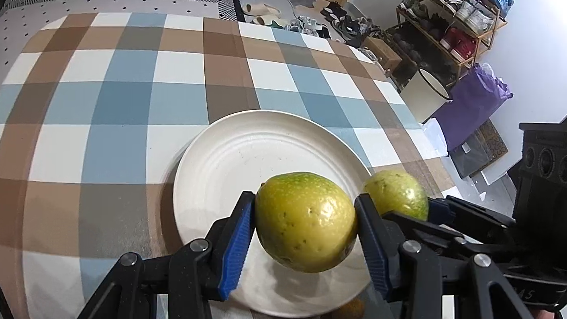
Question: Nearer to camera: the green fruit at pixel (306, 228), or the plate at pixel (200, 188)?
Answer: The green fruit.

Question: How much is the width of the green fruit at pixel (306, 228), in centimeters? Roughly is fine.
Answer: Around 4 cm.

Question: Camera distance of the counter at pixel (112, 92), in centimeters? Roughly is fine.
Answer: Around 21 cm.

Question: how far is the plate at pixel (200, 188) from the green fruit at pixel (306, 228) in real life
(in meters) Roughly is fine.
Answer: Around 0.13 m.

